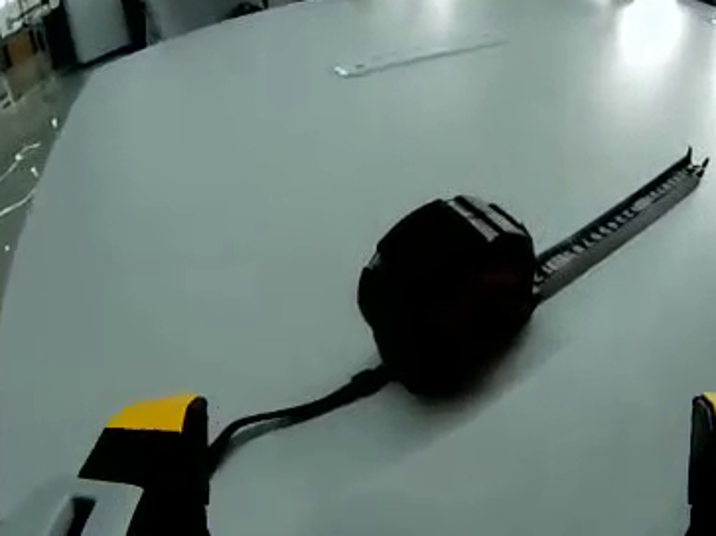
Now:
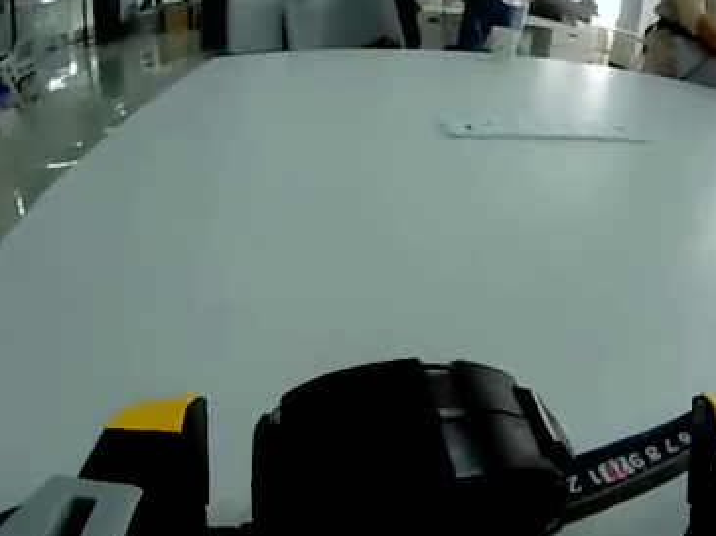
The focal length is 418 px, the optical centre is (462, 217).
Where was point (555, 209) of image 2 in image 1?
[451, 113]
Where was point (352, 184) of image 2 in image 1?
[288, 137]
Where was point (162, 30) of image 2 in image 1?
[9, 65]
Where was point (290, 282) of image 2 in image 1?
[286, 220]
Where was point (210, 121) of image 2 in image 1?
[130, 128]
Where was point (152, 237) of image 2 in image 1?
[149, 235]
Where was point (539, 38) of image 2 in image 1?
out of view
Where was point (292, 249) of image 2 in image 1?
[273, 198]
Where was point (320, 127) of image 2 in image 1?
[233, 100]
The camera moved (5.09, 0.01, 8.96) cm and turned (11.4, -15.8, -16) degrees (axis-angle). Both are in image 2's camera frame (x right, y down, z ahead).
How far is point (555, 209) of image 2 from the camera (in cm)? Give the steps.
In image 1: (451, 113)
Lens distortion: small
Corrected for the turn = (451, 113) rotated by (-11.4, 15.8, 16) degrees = (584, 213)
Shift in x = 584 − 555 = 29 px
Pixels from centre = 584 − 462 = 122 px
Depth = (focal length × move right − pixels from centre × move ahead) / shift = (418 × 5.09 − 122 × 8.96) / 29 = (2127.62 − 1093.12) / 29 = 1034.5 / 29 = 35.7 cm
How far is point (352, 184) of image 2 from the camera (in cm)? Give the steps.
In image 1: (288, 137)
Lens distortion: too large to triangulate
Depth by eye ≈ 35.8 cm
